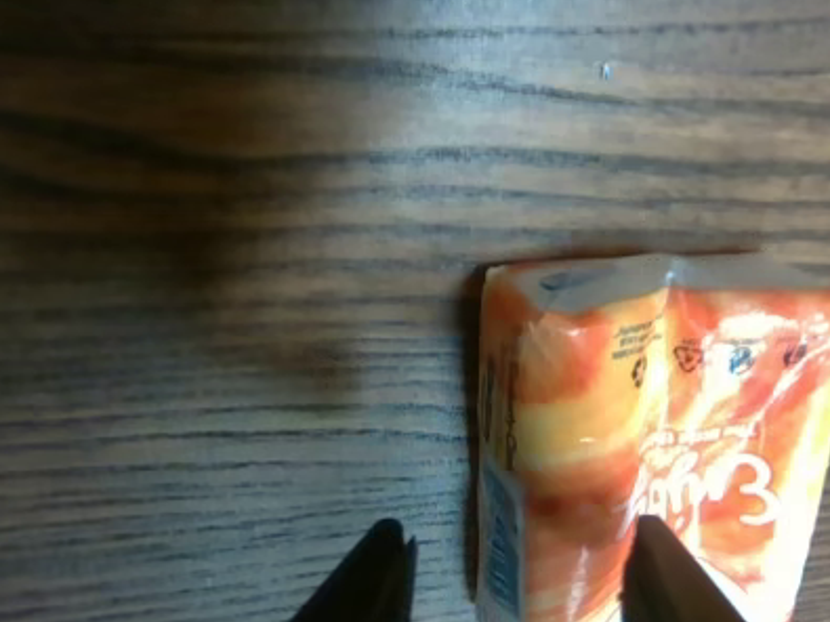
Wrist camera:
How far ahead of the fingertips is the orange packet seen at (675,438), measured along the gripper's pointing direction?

0.6 centimeters

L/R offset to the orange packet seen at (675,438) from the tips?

right 2.4 centimeters

